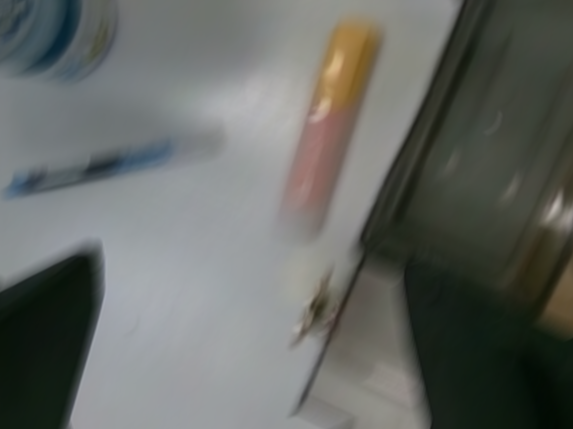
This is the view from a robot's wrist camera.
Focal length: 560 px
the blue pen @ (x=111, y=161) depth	32.9 cm
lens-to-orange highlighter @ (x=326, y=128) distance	29.2 cm
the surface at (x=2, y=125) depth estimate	34.7 cm
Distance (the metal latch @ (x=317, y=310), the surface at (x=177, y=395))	12.1 cm
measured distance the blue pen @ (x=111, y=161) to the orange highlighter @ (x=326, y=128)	13.1 cm
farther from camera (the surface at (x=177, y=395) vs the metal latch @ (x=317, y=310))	the surface at (x=177, y=395)
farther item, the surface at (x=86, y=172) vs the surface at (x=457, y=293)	the surface at (x=86, y=172)
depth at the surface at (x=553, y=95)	27.7 cm
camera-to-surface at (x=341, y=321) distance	31.9 cm
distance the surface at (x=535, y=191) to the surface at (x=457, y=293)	19.8 cm
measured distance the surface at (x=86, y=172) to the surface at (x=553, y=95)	26.2 cm
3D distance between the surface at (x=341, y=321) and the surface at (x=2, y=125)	24.4 cm
